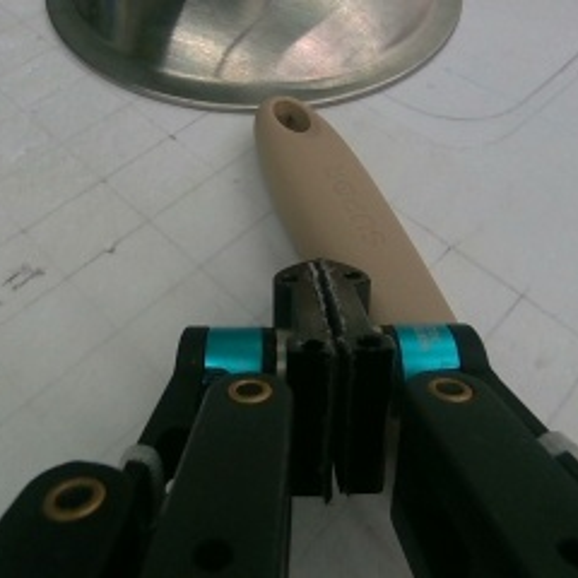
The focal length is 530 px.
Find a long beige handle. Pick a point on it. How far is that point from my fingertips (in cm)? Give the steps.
Where the fingertips would meet: at (303, 318), depth: about 11.2 cm
Long beige handle: at (335, 210), depth: about 9.9 cm
Forward = object depth - fingertip depth = 9.9 - 11.2 = -1.3 cm
Right of the fingertips: about 0.5 cm
Down from the fingertips: about -2.1 cm
Straight-line distance = sqrt(forward^2 + right^2 + down^2) = sqrt((-1.3)^2 + 0.5^2 + (-2.1)^2) = 2.5 cm
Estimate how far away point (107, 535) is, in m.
0.048
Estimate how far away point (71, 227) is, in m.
0.129
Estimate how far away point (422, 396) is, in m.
0.064
